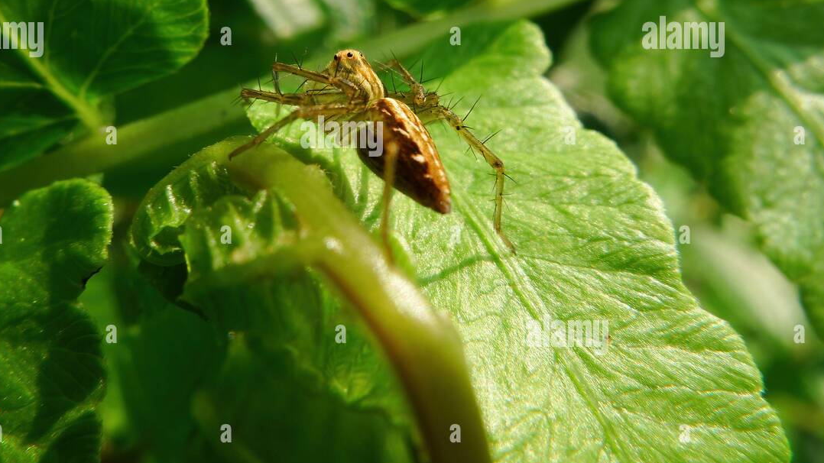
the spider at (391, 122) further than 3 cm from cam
yes
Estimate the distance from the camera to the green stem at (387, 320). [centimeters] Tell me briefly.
Close to 5.6 cm.
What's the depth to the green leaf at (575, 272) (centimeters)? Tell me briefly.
About 6.5 cm.
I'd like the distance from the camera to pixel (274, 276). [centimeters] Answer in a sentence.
Its depth is about 5.8 cm.
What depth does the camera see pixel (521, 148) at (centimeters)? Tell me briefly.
Roughly 7.0 cm.
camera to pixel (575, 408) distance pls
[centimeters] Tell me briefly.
Estimated at 6.1 cm.
